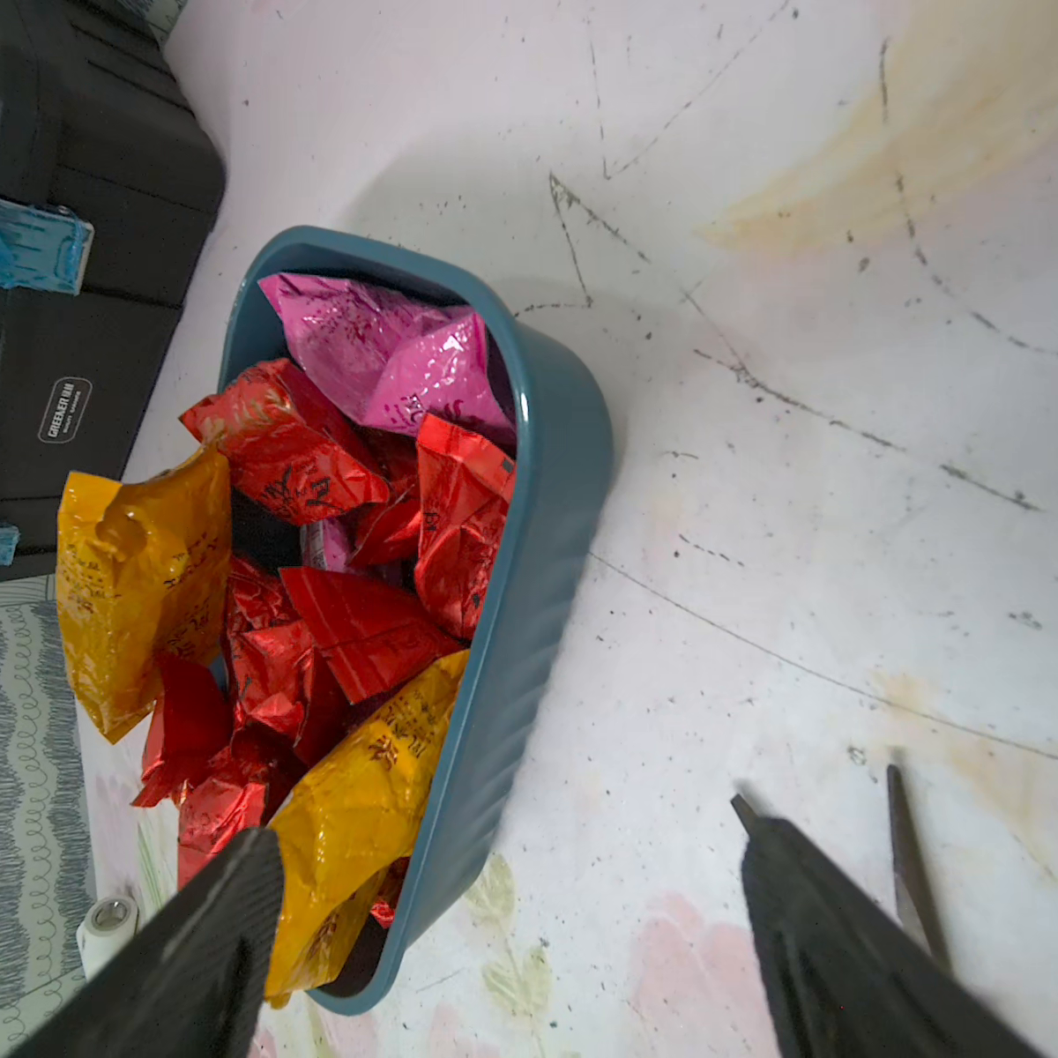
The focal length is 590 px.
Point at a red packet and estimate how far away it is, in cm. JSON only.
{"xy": [300, 460], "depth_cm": 21.6}
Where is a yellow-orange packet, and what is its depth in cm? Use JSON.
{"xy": [347, 824], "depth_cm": 17.7}
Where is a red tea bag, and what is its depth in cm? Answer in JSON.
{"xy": [376, 633], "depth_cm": 19.8}
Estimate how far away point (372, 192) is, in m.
0.287
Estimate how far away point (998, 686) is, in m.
0.143
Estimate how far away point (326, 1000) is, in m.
0.209
